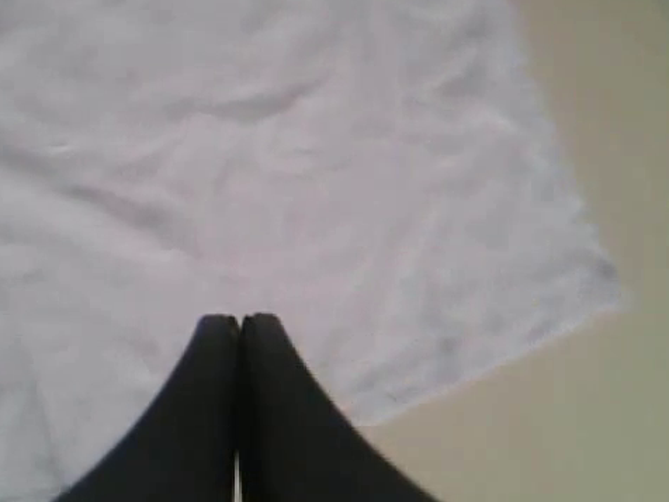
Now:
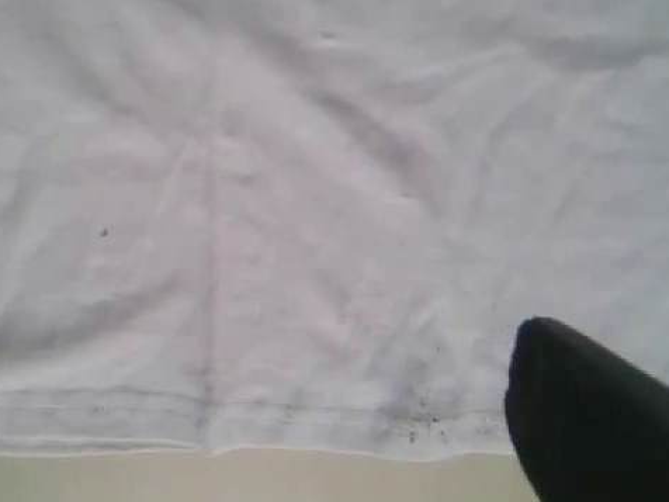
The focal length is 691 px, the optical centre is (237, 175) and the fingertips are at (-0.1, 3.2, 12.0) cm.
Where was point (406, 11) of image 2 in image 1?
[112, 111]
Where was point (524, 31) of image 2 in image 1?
[203, 103]
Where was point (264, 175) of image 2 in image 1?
[44, 267]
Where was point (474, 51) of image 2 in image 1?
[172, 126]
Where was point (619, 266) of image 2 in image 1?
[349, 254]
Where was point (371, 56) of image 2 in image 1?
[97, 150]
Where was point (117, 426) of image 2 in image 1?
out of view
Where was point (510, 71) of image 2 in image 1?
[208, 133]
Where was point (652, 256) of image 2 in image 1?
[370, 241]
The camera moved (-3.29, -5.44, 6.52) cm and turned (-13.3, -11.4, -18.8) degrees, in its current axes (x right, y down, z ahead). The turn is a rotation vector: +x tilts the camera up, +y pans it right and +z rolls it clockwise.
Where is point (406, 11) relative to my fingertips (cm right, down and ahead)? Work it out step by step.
Match in image 1: (112, 111)
Lens distortion: small
Corrected for the turn = (112, 111) rotated by (13.3, 11.4, 18.8) degrees = (301, -70)
Parallax in x = 301 - 406 = -105 px
Pixels from centre = 301 - 237 = 64 px
Depth = (focal length * move right - pixels from centre * move ahead) / parallax = (691 * (-3.29) - 64 * 6.52) / (-105) = (-2273.39 - 417.28) / (-105) = -2690.67 / (-105) = 25.6 cm
Right of the camera = (x - centre x) * depth / focal length = (406 - 237) * 25.6 / 691 = 6.3 cm
Down from the camera = (y - centre y) * depth / focal length = (11 - 175) * 25.6 / 691 = -6.1 cm
Offset = (right, down, depth) - fingertips = (6.3, -6.1, 25.6) - (-0.1, 3.2, 12.0) = (6.4, -9.3, 13.6) cm
Between the fingers? no
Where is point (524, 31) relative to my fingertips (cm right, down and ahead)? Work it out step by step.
Match in image 1: (203, 103)
Lens distortion: small
Corrected for the turn = (203, 103) rotated by (13.3, 11.4, 18.8) degrees = (396, -50)
Parallax in x = 396 - 524 = -128 px
Pixels from centre = 396 - 237 = 159 px
Depth = (focal length * move right - pixels from centre * move ahead) / parallax = (691 * (-3.29) - 159 * 6.52) / (-128) = (-2273.39 - 1036.68) / (-128) = -3310.07 / (-128) = 25.9 cm
Right of the camera = (x - centre x) * depth / focal length = (524 - 237) * 25.9 / 691 = 10.8 cm
Down from the camera = (y - centre y) * depth / focal length = (31 - 175) * 25.9 / 691 = -5.4 cm
Offset = (right, down, depth) - fingertips = (10.8, -5.4, 25.9) - (-0.1, 3.2, 12.0) = (10.9, -8.6, 13.9) cm
Between the fingers? no
